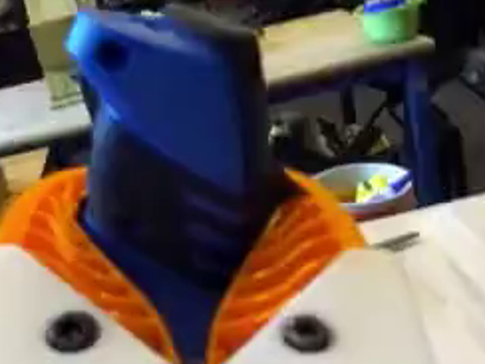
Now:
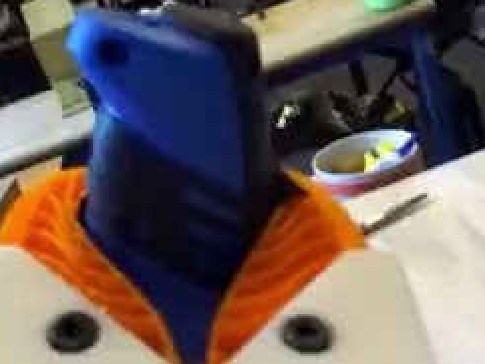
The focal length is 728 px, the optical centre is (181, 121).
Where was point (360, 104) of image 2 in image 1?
[347, 132]
